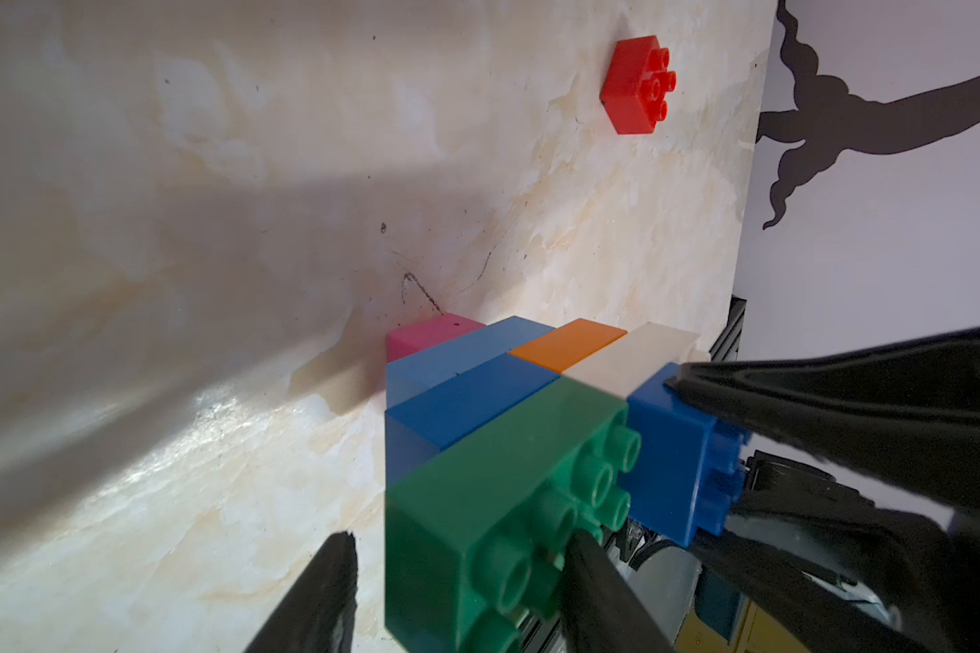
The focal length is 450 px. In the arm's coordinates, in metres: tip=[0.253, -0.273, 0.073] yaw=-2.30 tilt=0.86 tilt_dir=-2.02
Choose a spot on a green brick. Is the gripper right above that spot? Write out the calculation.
Green brick: pixel (486, 510)
Where the gripper would land: (453, 560)
Error right in the picture ≈ -0.004 m
Error up in the picture ≈ 0.021 m
Picture right, in the arm's axes = (cos(yaw), sin(yaw)) = (cos(-2.30), sin(-2.30)) = (-0.666, -0.746)
Picture up, in the arm's axes = (-sin(yaw), cos(yaw)) = (0.746, -0.666)
Move = error right × picture right + error up × picture up = -0.004 × (-0.666, -0.746) + 0.021 × (0.746, -0.666) = (0.018, -0.011) m
Goal = tip + move = (0.253, -0.273) + (0.018, -0.011) = (0.271, -0.284) m
Distance to move = √(0.018² + (-0.011)²) = 0.021 m
Lined up (within 0.02 m)? 0.021 ≥ 0.02, so no
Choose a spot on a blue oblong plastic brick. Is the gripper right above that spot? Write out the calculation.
Blue oblong plastic brick: pixel (455, 407)
Where the gripper would land: (453, 560)
Error right in the picture ≈ 0.016 m
Error up in the picture ≈ 0.024 m
Picture right, in the arm's axes = (cos(yaw), sin(yaw)) = (cos(-2.30), sin(-2.30)) = (-0.666, -0.746)
Picture up, in the arm's axes = (-sin(yaw), cos(yaw)) = (0.746, -0.666)
Move = error right × picture right + error up × picture up = 0.016 × (-0.666, -0.746) + 0.024 × (0.746, -0.666) = (0.007, -0.028) m
Goal = tip + move = (0.253, -0.273) + (0.007, -0.028) = (0.260, -0.301) m
Distance to move = √(0.007² + (-0.028)²) = 0.029 m
Lined up (within 0.02 m)? 0.029 ≥ 0.02, so no
